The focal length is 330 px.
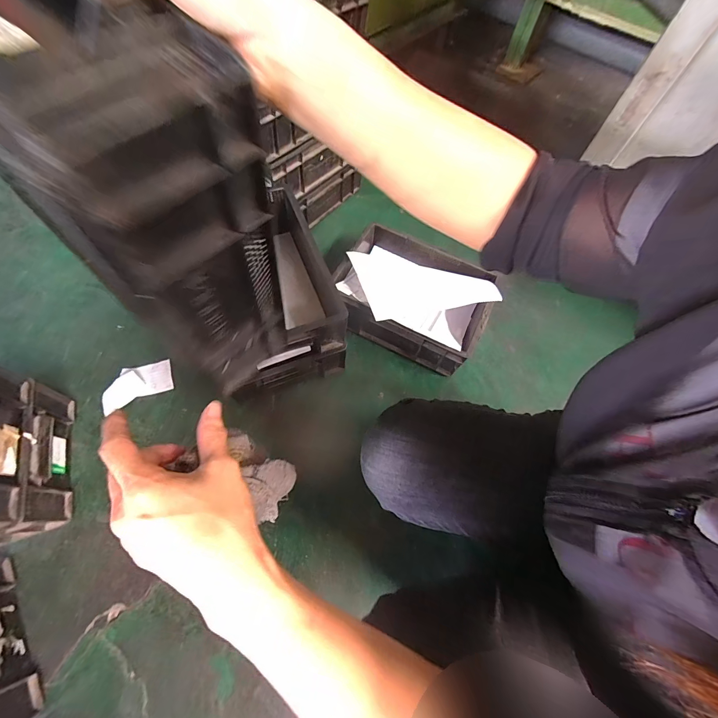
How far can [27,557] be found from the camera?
0.58 m

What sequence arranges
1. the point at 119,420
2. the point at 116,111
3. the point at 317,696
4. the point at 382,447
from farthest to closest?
the point at 382,447, the point at 119,420, the point at 317,696, the point at 116,111

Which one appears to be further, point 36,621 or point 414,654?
point 36,621

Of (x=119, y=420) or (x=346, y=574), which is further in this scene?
(x=346, y=574)

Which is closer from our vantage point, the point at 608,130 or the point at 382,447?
the point at 382,447

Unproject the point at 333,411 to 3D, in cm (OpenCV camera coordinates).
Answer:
(-5.7, 11.6, 72.7)

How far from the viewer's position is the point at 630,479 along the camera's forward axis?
203mm

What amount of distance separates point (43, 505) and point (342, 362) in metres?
0.58

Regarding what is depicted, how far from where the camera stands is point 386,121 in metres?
0.22

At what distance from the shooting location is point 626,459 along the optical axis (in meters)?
0.22

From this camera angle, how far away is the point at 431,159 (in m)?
0.24

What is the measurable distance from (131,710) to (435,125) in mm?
845

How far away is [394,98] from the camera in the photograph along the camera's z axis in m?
0.22

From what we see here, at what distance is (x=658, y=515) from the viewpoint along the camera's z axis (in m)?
0.17

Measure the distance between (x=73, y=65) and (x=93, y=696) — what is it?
784 mm

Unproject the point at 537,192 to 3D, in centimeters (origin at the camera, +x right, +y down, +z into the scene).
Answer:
(13.1, -12.2, 24.2)

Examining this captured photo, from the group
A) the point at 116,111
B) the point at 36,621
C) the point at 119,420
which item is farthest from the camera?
the point at 36,621

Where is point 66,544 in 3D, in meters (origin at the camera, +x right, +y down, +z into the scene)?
(-0.519, 0.330, 0.586)

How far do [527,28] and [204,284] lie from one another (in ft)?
6.02

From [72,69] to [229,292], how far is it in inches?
6.25

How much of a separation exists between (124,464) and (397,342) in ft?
2.05

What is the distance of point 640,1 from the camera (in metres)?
1.14

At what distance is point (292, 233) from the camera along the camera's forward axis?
0.76m
